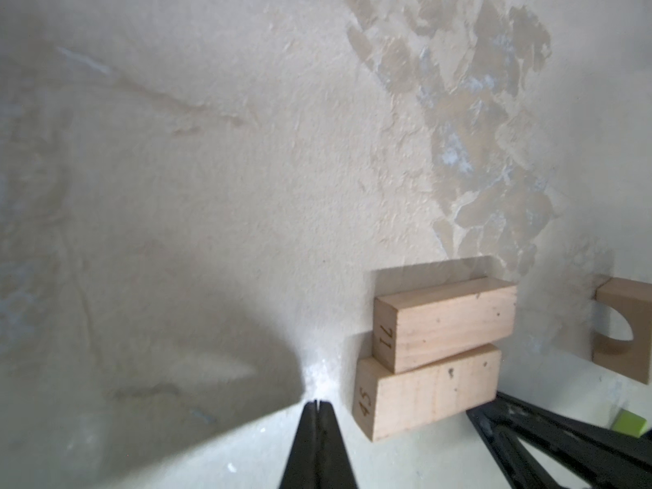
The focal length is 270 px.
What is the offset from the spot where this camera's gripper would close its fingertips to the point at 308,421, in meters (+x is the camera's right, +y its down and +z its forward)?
(-0.002, -0.001, -0.016)

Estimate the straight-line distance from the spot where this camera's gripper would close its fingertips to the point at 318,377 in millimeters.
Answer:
14

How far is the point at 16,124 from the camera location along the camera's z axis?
0.061m

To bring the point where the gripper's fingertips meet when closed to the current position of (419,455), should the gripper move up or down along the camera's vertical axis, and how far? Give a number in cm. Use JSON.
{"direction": "down", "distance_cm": 5.2}

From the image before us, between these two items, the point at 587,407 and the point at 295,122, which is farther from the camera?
the point at 587,407

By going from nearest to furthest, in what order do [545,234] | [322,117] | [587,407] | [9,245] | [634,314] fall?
1. [9,245]
2. [322,117]
3. [545,234]
4. [634,314]
5. [587,407]

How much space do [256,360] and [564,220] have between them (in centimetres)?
20.1

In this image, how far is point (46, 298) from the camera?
68 millimetres

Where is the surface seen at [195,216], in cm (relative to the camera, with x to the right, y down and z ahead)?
(-3.9, -0.8, 8.1)

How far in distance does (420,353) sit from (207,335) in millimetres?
80

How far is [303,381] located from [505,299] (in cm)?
10.1

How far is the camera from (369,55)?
100 millimetres

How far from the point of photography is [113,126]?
0.228ft

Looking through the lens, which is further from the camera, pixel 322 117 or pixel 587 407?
pixel 587 407

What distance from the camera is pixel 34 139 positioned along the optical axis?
0.063 m

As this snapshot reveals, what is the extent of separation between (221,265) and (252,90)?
0.052 metres

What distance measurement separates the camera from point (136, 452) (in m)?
0.083

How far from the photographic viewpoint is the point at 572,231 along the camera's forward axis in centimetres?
18.4

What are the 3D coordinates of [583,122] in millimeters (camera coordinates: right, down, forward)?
(160, -71, 173)

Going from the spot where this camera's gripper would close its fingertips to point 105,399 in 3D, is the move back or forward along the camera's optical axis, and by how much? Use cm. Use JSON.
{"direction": "back", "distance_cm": 1.8}

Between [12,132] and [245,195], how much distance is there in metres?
0.055

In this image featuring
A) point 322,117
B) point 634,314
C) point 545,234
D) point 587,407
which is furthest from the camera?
point 587,407

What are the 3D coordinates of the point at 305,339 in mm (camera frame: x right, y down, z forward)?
(-8, 33, 104)

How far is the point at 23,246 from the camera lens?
2.56 inches

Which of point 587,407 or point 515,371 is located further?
point 587,407

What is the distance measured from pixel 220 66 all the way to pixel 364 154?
0.055m

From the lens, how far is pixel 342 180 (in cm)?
10.2
